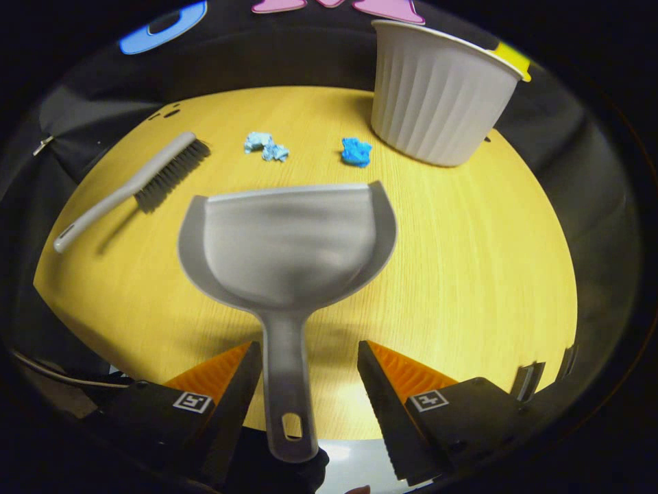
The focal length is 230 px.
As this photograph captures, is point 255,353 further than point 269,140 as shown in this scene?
No

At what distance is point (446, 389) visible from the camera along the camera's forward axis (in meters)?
0.068

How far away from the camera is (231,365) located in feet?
0.330

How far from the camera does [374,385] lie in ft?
0.319

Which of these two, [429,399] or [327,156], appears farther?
[327,156]

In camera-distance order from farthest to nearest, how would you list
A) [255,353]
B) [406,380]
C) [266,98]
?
1. [266,98]
2. [255,353]
3. [406,380]

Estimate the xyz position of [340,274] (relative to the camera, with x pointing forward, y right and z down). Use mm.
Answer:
(202, 11, 28)

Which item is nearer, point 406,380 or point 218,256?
point 406,380

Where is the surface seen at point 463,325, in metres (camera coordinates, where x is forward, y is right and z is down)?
(0.185, 0.144, 0.091)

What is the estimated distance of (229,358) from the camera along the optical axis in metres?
0.108

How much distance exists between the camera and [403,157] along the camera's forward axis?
0.297 m

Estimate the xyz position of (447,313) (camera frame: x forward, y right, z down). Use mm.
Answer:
(191, 123, 74)

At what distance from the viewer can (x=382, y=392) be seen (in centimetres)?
8.4

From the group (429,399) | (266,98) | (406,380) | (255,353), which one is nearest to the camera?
(429,399)

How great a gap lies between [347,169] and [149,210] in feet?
0.921

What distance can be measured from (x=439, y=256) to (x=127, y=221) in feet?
1.395

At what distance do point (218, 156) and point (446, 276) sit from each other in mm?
361

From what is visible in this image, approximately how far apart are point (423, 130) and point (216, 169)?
0.298 meters

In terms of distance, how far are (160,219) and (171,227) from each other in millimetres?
29

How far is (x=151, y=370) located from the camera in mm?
138

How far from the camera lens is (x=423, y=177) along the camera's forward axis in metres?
0.279

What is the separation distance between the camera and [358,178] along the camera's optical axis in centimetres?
26.8

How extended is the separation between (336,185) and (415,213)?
9.9 cm
